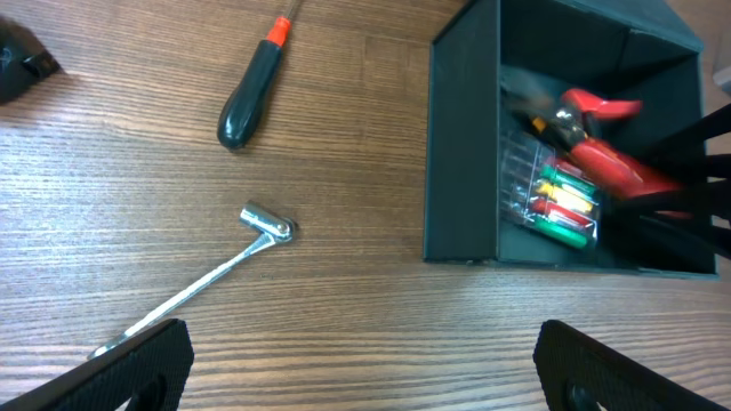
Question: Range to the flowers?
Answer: Flowers not visible

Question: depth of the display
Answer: Not found

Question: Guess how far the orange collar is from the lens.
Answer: 24.7 centimetres

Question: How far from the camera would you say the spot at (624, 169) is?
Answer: 26.3 centimetres

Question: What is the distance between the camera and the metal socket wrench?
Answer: 22.1 centimetres

